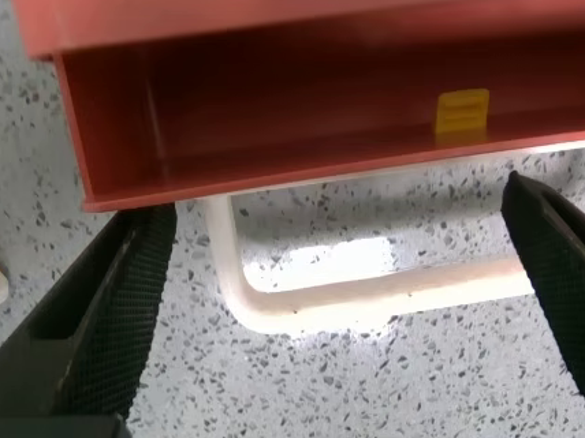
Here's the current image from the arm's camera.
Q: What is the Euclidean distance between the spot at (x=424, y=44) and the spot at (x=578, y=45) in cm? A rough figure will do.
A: 5 cm
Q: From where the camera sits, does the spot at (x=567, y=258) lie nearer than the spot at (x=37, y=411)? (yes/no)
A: no
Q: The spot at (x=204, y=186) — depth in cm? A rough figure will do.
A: 10 cm
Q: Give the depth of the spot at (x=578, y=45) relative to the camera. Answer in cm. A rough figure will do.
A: 13 cm
